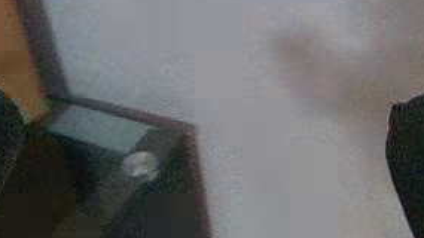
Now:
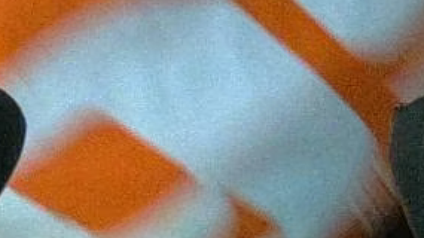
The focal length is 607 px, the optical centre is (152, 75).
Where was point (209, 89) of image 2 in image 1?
out of view
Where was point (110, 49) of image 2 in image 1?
out of view
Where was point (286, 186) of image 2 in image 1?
out of view
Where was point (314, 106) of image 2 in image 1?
out of view
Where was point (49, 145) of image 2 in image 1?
out of view
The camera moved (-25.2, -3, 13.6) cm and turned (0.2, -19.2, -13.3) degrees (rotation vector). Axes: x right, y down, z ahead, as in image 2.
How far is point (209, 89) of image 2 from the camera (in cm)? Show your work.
In image 1: out of view, so can't triangulate
Estimated depth ≈ 27.3 cm
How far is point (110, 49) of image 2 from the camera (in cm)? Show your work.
In image 1: out of view, so can't triangulate
Estimated depth ≈ 24.9 cm
